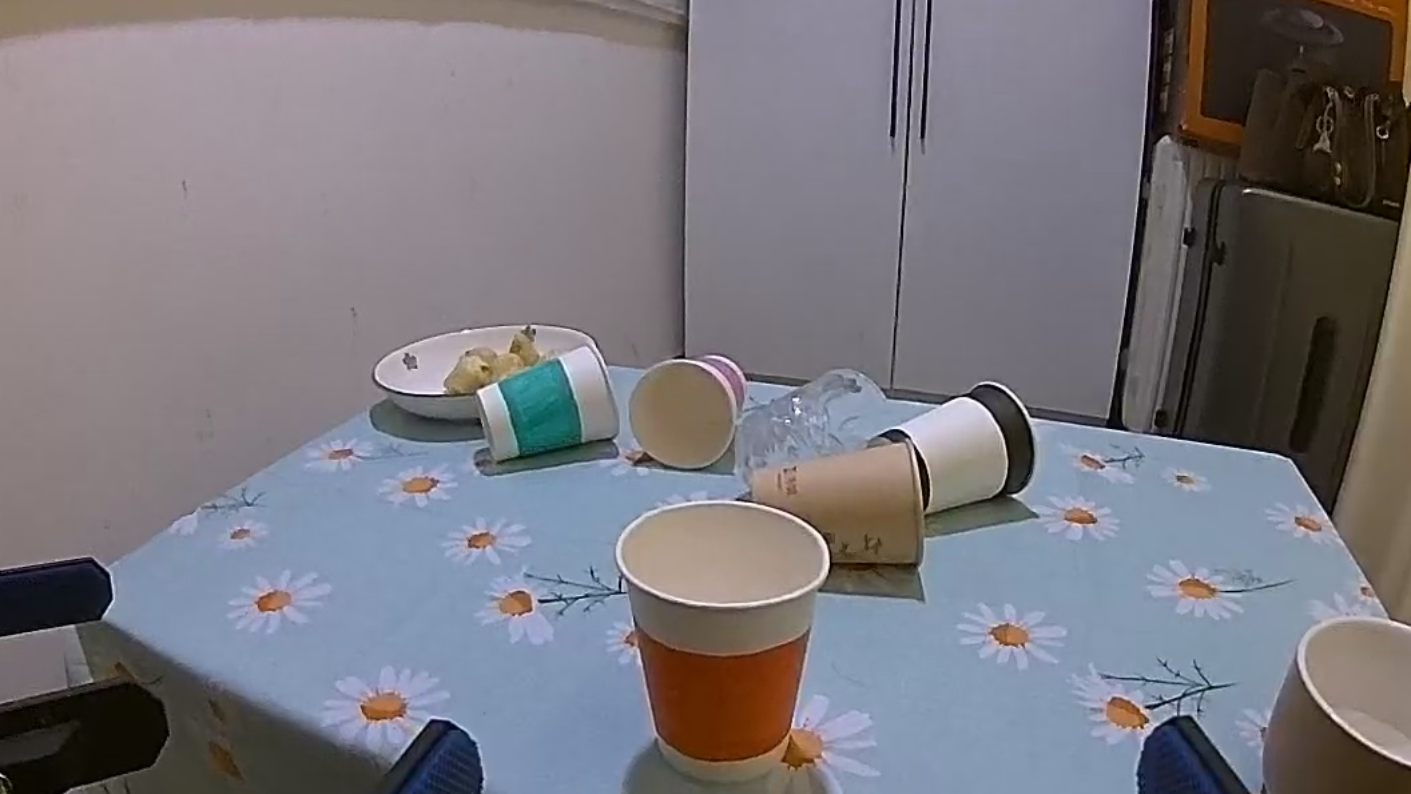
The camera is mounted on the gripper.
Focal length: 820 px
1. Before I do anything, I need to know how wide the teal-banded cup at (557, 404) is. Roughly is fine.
about 6 centimeters
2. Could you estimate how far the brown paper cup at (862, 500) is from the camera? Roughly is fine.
about 42 centimeters
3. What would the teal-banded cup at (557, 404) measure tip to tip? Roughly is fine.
about 9 centimeters
